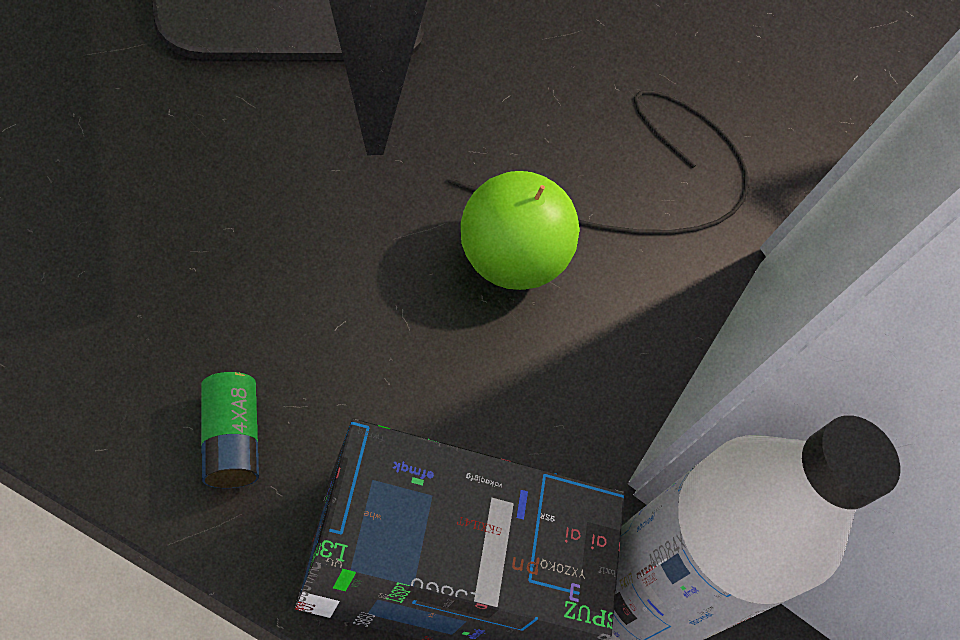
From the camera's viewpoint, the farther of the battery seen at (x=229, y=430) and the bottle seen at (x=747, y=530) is the battery.
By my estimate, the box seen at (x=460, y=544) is 40 cm from the camera.
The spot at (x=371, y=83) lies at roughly 44 cm from the camera.
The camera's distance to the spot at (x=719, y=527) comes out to 36 cm.
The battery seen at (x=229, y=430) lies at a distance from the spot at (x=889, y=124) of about 38 cm.
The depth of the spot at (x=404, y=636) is 45 cm.
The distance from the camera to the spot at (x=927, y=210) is 32 cm.
